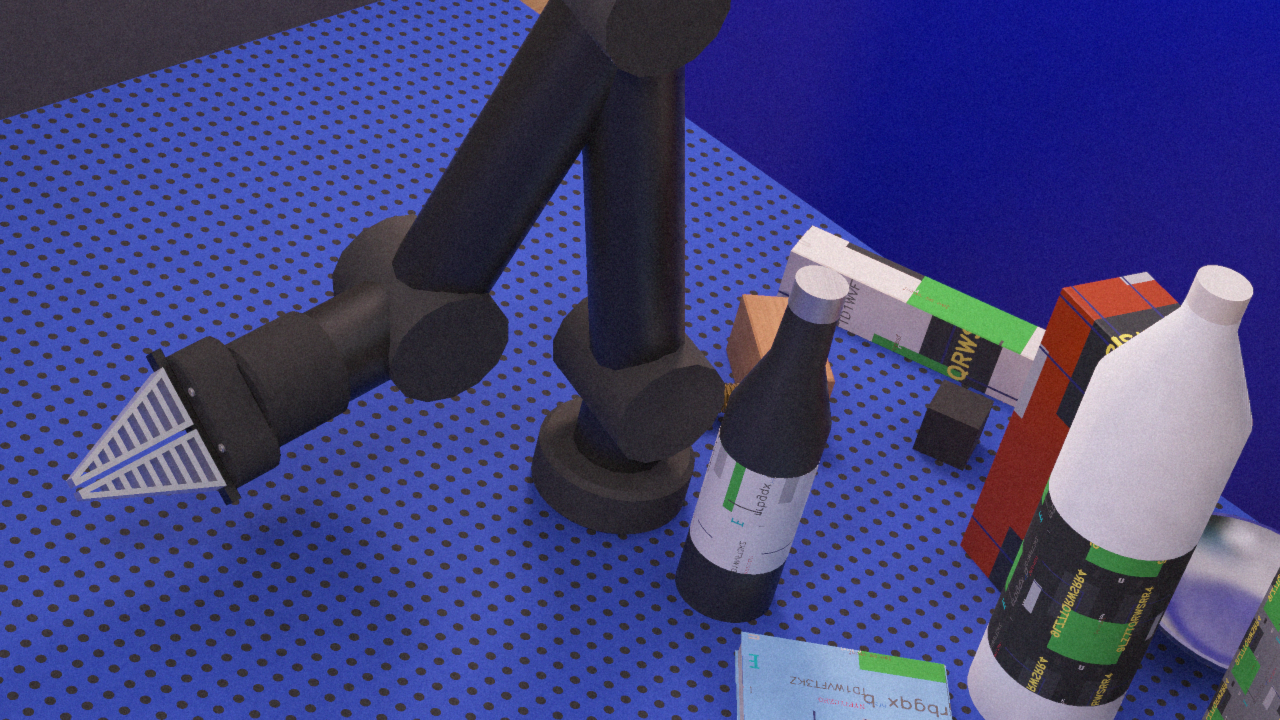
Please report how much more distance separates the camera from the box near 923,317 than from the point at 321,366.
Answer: Approximately 0.33 m.
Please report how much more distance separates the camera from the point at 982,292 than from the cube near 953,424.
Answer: Approximately 0.55 m.
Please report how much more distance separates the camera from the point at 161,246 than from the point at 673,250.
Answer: Approximately 0.24 m.
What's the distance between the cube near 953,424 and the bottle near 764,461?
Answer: About 0.26 m.
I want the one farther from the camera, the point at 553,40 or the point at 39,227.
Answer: The point at 39,227.
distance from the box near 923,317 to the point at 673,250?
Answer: approx 0.35 m
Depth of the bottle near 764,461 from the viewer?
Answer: It's roughly 1.38 m from the lens.
